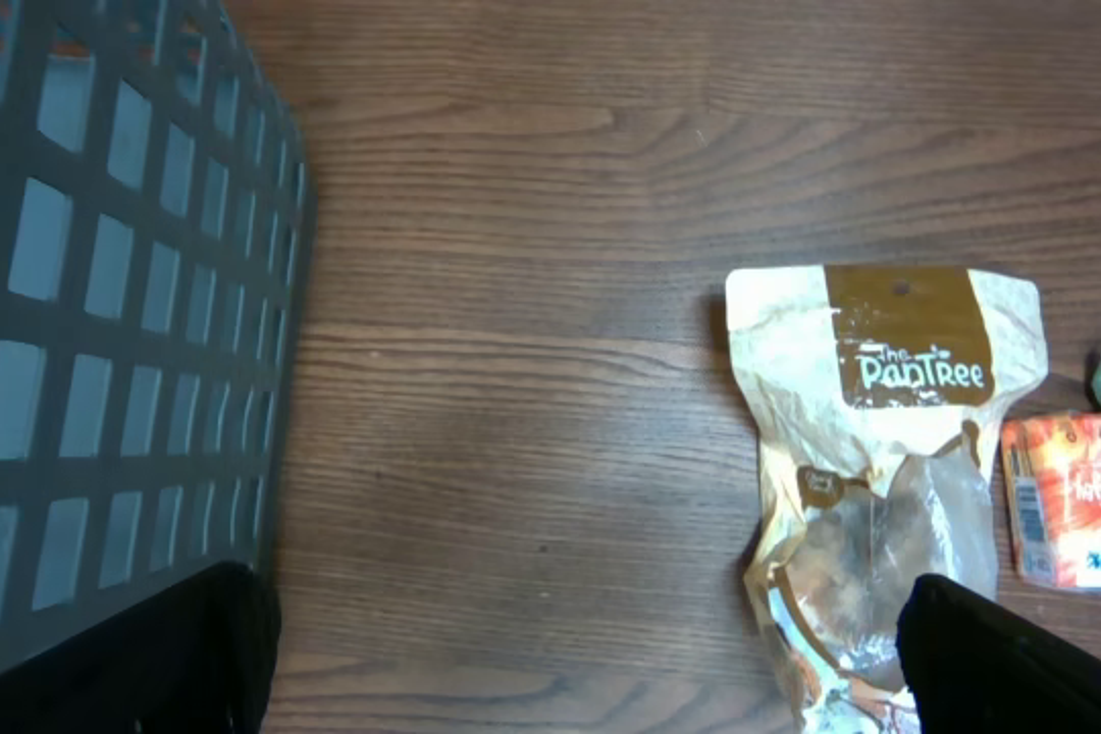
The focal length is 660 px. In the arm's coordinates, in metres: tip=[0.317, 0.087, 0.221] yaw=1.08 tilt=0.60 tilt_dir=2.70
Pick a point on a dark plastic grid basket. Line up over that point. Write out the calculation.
Dark plastic grid basket: pixel (123, 196)
Spot straight below the gripper: (593, 505)
Offset right in the image ≈ -0.125 m
Offset up in the image ≈ 0.089 m
Image right, in the arm's axes = (cos(yaw), sin(yaw)) = (cos(1.08), sin(1.08)) = (0.471, 0.882)
Image up, in the arm's axes = (-sin(yaw), cos(yaw)) = (-0.882, 0.471)
Move = offset right * image right + offset up * image up = -0.125 * (0.471, 0.882) + 0.089 * (-0.882, 0.471) = (-0.137, -0.068) m
Target = tip + move = (0.317, 0.087) + (-0.137, -0.068) = (0.180, 0.019) m
Length of the move = sqrt((-0.137)^2 + (-0.068)^2) = 0.153 m
Lined up already (within 0.02 m)? 0.153 >= 0.02, so no
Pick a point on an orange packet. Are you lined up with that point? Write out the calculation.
Orange packet: pixel (1079, 472)
Spot straight below the gripper: (593, 505)
Offset right in the image ≈ 0.217 m
Offset up in the image ≈ 0.018 m
Image right, in the arm's axes = (cos(yaw), sin(yaw)) = (cos(1.08), sin(1.08)) = (0.471, 0.882)
Image up, in the arm's axes = (-sin(yaw), cos(yaw)) = (-0.882, 0.471)
Move = offset right * image right + offset up * image up = 0.217 * (0.471, 0.882) + 0.018 * (-0.882, 0.471) = (0.086, 0.200) m
Target = tip + move = (0.317, 0.087) + (0.086, 0.200) = (0.403, 0.287) m
Length of the move = sqrt(0.086^2 + 0.200^2) = 0.218 m
Lined up (within 0.02 m)? 0.218 >= 0.02, so no
